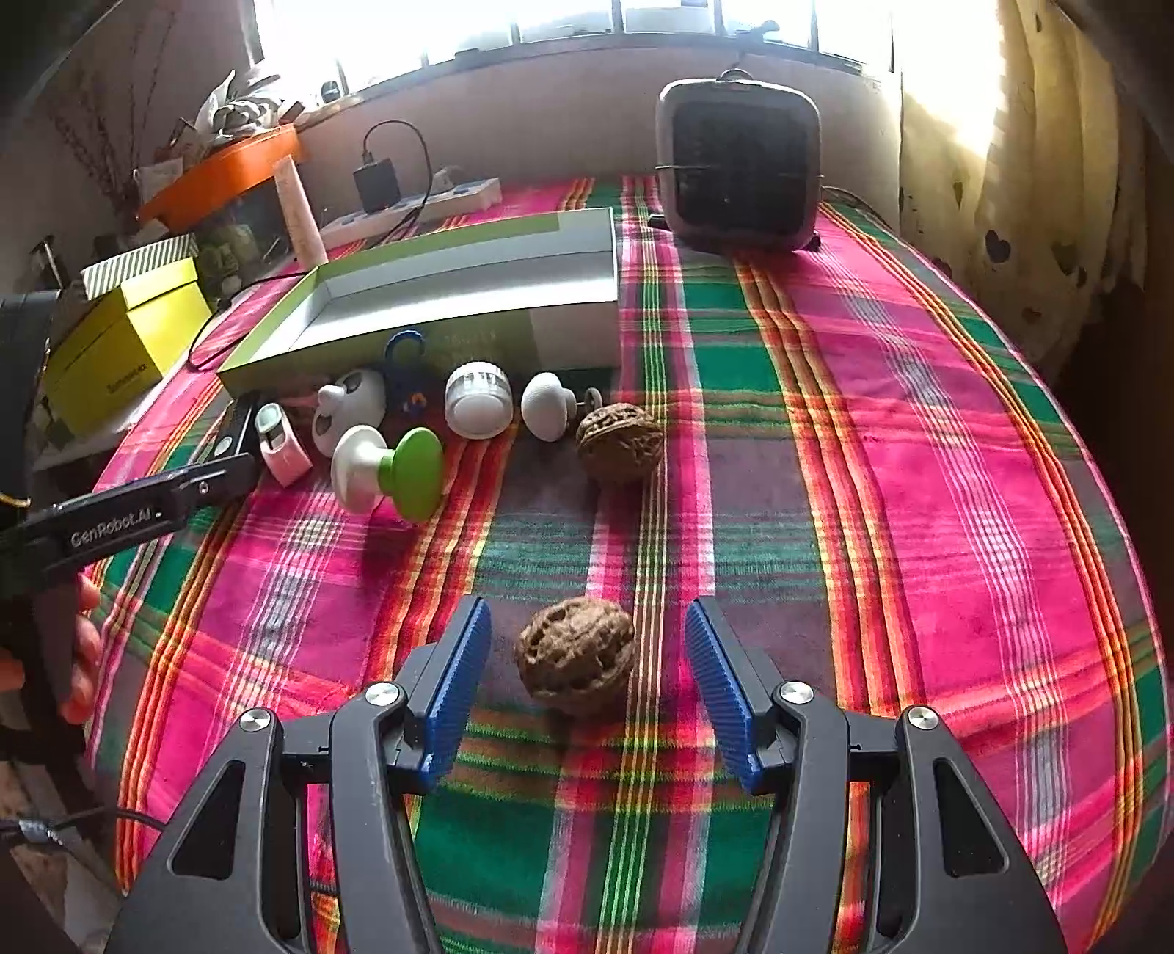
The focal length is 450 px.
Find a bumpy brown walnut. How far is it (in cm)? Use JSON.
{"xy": [577, 647], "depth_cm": 9.9}
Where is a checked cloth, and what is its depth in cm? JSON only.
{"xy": [894, 514], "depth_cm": 13.7}
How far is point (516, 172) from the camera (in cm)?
52.1
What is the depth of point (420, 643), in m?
0.128
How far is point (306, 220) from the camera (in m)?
0.348
